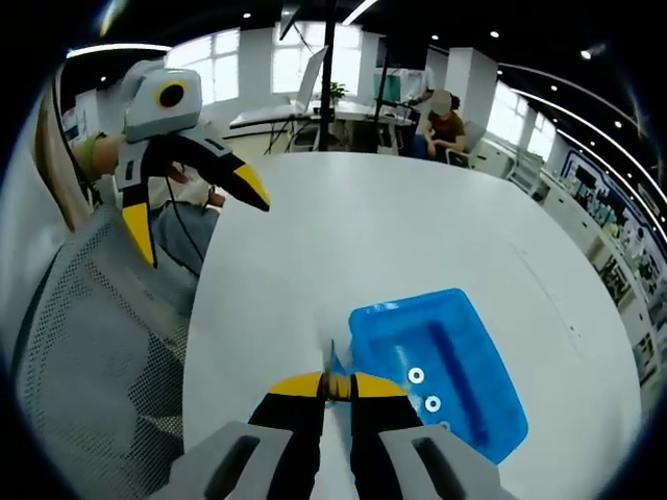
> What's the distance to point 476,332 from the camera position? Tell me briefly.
The distance from the camera to point 476,332 is 0.166 m.
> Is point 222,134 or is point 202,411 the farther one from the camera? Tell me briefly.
Looking at point 222,134 and point 202,411, the one further back is point 222,134.
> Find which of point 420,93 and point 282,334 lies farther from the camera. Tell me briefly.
Of point 420,93 and point 282,334, the one with the larger depth is point 420,93.
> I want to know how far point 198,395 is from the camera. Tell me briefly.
In camera coordinates, point 198,395 has a depth of 0.148 m.
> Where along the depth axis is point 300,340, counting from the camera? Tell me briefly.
Point 300,340 is at a depth of 0.203 m.
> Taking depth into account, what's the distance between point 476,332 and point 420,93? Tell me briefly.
As the crow flies, point 476,332 to point 420,93 is 2.217 m.
